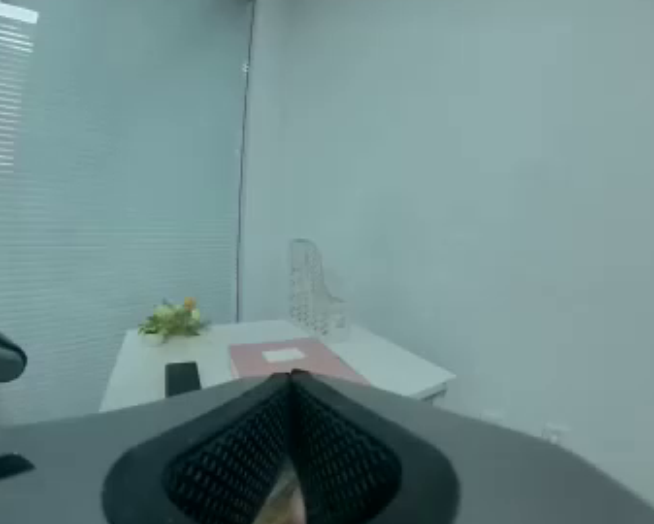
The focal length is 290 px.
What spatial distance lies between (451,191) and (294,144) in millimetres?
854

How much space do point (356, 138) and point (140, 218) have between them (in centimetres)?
99.8

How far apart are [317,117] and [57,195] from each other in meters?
1.218

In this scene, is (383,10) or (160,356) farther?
(383,10)

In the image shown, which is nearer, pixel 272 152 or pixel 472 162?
pixel 472 162

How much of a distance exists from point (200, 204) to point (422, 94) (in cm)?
107.2

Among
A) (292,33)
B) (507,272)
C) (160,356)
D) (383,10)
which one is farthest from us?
(292,33)

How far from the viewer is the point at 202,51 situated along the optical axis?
3.522 feet

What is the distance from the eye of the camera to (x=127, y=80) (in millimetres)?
843

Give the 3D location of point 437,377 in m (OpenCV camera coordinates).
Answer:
(0.279, 0.293, 0.716)

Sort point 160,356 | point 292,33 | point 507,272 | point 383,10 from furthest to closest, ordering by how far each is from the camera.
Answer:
point 292,33, point 383,10, point 507,272, point 160,356

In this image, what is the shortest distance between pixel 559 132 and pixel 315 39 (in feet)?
4.302

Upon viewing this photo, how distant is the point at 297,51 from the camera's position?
143.6 cm

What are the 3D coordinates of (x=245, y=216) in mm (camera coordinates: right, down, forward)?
(-392, -216, 1359)

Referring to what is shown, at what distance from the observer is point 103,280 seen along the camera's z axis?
900 millimetres

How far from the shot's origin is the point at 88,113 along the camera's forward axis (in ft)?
2.494

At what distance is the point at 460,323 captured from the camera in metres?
1.091

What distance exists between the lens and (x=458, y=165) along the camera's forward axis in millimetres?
1047

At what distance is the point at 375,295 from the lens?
1.282m

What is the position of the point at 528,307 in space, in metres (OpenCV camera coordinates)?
(0.713, 0.176, 0.955)

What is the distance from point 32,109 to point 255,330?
1089 mm

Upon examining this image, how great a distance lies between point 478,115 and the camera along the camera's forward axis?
3.224ft
